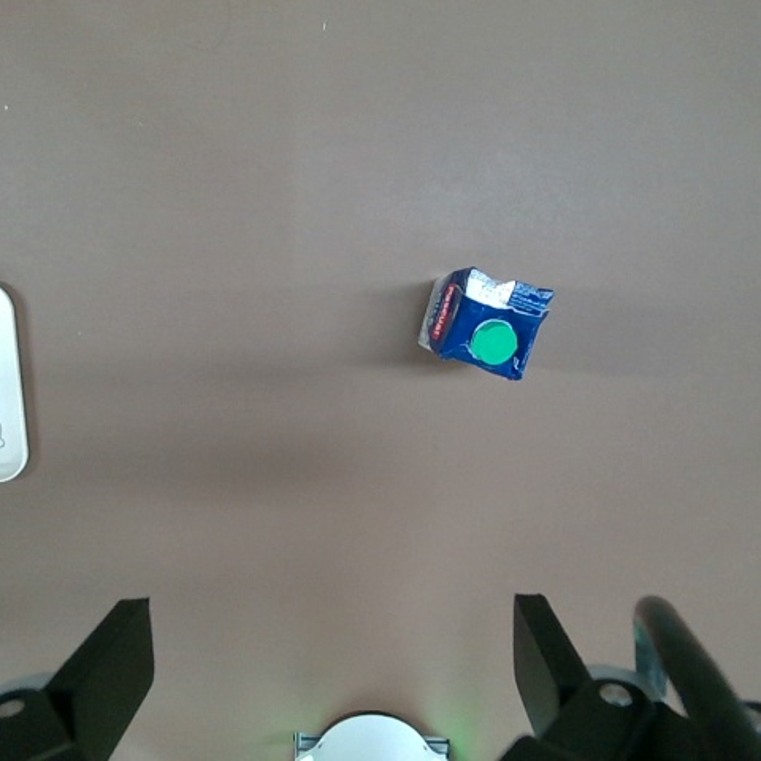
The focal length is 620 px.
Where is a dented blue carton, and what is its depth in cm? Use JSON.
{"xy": [484, 321], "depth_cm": 43.5}
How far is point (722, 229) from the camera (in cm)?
61.8
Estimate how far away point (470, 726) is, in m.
0.732
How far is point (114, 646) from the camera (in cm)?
12.7
